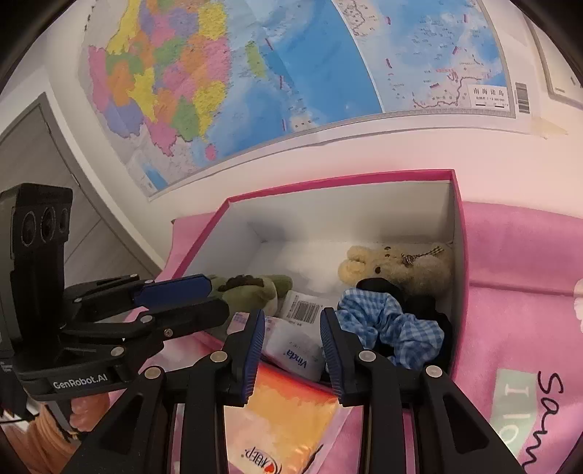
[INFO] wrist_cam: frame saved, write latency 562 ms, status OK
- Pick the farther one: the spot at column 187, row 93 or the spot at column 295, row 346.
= spot at column 187, row 93
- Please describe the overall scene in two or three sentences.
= An open white box with pink edging holds several soft items, including a blue and white checked cloth and a fuzzy tan object, along with a pale packet. A black gripper device with dark fingers extends into the foreground, with part of a person's hand visible at the lower left. Behind the box are a pink patterned surface and a colourful map on the wall.
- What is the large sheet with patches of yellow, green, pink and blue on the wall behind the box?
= A map
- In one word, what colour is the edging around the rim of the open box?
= Pink
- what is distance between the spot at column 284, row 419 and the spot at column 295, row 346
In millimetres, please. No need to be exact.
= 55
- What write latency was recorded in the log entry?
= 562 ms
